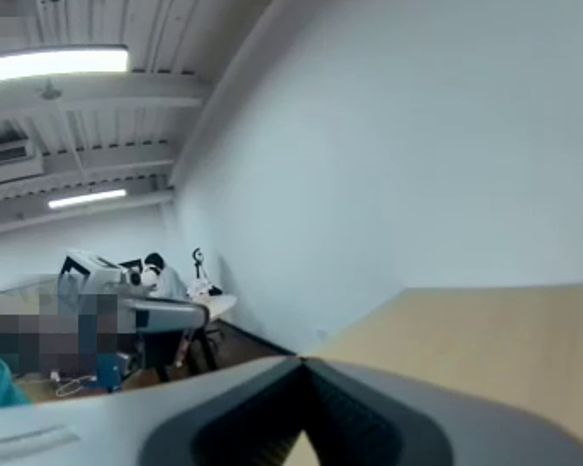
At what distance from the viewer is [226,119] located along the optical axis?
7.641 ft

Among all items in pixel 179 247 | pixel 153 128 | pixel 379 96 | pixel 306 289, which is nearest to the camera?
pixel 379 96

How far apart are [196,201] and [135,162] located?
122.3 centimetres

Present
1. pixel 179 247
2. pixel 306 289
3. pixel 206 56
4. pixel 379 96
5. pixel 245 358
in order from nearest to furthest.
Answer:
pixel 379 96, pixel 306 289, pixel 206 56, pixel 245 358, pixel 179 247

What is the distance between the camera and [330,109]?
131.6 centimetres

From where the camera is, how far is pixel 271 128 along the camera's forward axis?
179.4 centimetres

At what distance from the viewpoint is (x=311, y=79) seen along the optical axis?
1.373 meters

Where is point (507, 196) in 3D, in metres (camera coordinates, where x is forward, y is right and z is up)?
(0.730, 0.751, 0.134)

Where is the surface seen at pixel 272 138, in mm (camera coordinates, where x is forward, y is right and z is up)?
(1801, -137, 683)

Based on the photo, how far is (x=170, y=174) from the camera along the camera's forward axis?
14.226 ft

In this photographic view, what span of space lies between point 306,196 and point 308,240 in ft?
0.965

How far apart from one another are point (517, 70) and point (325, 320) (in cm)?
169.3

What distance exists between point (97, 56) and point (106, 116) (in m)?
1.932

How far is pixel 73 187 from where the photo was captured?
13.765ft

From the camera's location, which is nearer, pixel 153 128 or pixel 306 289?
pixel 306 289

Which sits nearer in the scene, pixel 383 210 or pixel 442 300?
pixel 442 300

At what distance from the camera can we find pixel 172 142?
3.821 meters

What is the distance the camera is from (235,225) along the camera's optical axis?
2613 mm

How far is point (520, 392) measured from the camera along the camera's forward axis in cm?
31.6

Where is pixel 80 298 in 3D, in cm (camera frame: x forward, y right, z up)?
(23.0, -22.8, -6.8)

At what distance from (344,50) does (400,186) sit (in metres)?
0.763

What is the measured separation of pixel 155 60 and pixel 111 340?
106.60 inches

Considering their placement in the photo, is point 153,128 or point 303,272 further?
point 153,128
